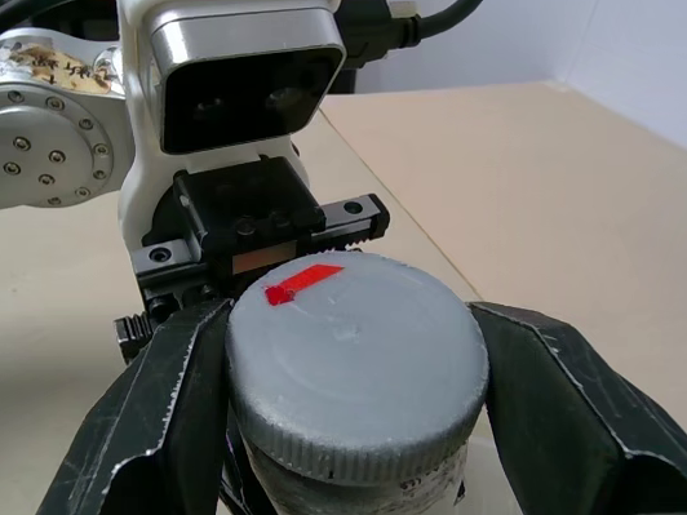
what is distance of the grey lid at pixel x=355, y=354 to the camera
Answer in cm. 8.8 centimeters
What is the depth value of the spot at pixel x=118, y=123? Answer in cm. 18.3 centimeters
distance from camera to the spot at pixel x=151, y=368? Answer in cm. 7.0 centimeters
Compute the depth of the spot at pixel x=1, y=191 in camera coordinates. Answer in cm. 19.0 centimeters
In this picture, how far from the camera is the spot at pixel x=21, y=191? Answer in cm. 19.3 centimeters
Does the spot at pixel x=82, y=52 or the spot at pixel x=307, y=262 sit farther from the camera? the spot at pixel x=82, y=52
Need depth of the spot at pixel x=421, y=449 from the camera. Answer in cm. 7.7 centimeters
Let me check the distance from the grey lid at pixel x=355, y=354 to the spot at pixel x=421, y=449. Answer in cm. 1.9 centimeters
